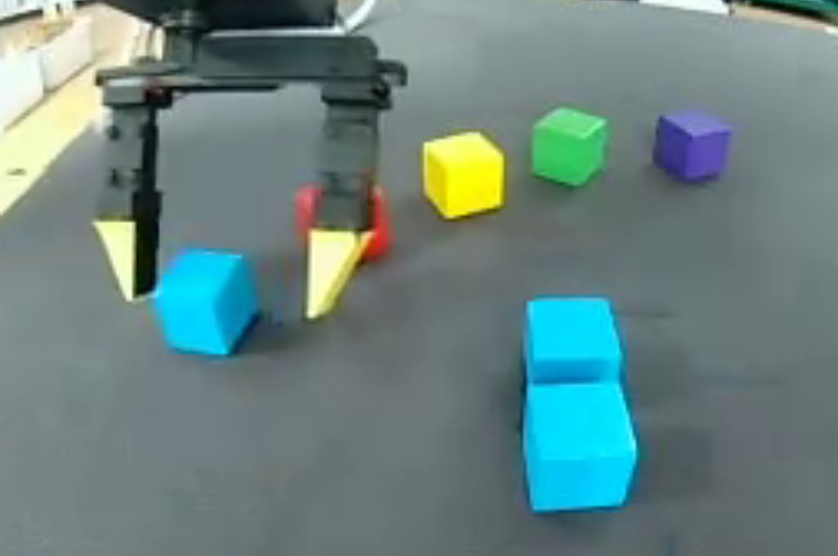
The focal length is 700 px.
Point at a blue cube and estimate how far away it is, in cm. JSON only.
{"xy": [581, 438], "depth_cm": 20.8}
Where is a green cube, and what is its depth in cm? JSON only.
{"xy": [568, 134], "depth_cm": 34.8}
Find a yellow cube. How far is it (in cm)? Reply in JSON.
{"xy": [462, 167], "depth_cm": 32.4}
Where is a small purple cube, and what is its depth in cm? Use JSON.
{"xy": [690, 150], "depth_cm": 35.8}
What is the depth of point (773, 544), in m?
0.21
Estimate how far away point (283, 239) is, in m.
0.33
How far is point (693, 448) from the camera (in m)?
0.24
